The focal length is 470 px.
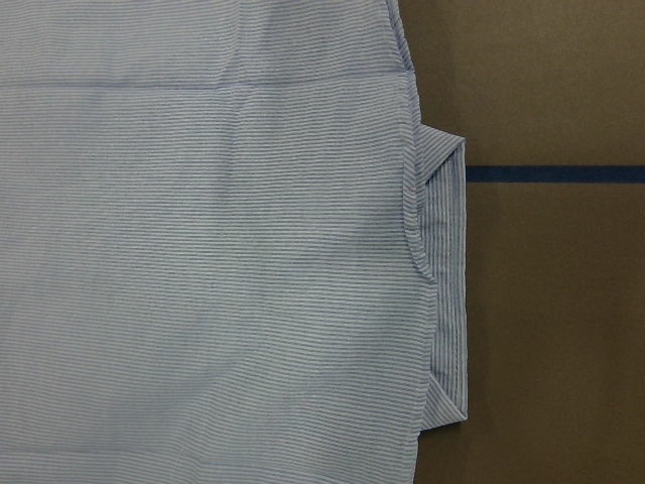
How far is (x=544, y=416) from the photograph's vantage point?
0.264m

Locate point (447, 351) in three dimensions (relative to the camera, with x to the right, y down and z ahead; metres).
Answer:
(0.073, 0.065, 0.272)

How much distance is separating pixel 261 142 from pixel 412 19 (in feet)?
0.405

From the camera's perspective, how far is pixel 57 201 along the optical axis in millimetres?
350

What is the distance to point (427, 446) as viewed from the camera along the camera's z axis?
280mm

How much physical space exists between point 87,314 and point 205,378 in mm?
103

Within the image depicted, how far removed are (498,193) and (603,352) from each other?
10.6 centimetres

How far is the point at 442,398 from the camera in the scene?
0.265 meters

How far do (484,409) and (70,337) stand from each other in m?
0.288

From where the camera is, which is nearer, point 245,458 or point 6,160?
point 245,458

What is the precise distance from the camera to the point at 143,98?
33.8 centimetres

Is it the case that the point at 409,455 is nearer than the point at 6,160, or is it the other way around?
the point at 409,455

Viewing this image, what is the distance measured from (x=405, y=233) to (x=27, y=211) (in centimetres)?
28.7

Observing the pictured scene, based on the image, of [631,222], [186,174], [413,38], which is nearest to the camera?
[631,222]

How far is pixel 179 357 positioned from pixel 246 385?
0.051 metres

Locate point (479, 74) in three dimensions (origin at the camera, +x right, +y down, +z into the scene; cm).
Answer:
(9.4, -10.1, 28.2)

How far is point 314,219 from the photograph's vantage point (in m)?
0.291

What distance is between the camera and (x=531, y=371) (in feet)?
0.877

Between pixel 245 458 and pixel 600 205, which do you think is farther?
pixel 245 458

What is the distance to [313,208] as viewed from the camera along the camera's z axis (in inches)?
11.53

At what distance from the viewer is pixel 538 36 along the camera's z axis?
0.906 ft

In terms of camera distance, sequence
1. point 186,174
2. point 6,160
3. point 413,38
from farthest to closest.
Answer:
point 6,160 > point 186,174 > point 413,38

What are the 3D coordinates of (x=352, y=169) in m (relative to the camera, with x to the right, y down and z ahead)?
(0.018, -0.044, 0.292)
